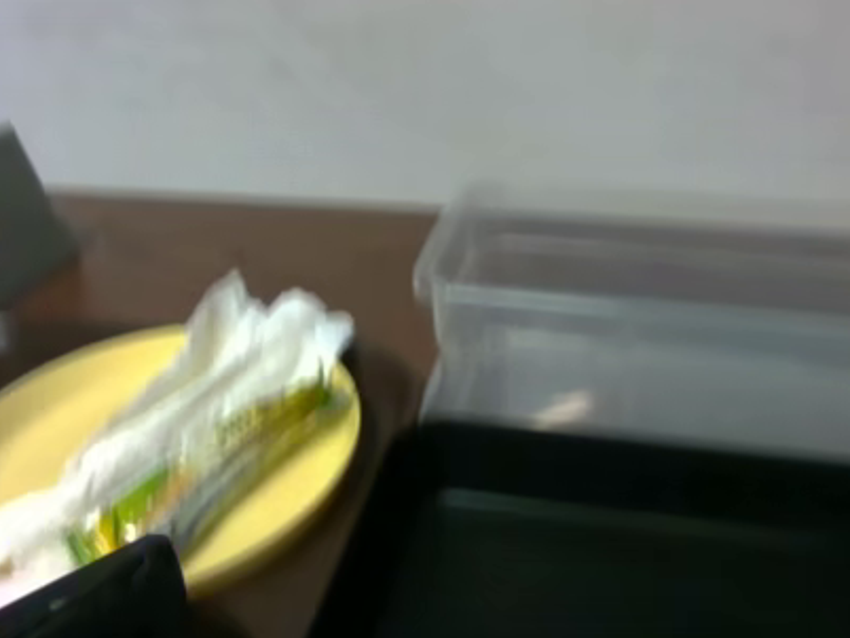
how much to nudge the hand left or right for the plate near (3,455)
[cm]
Left: 24.5cm.
How far is it, along the gripper's heading, from the fingertips to the plate near (3,455)? [cm]
20.1cm.
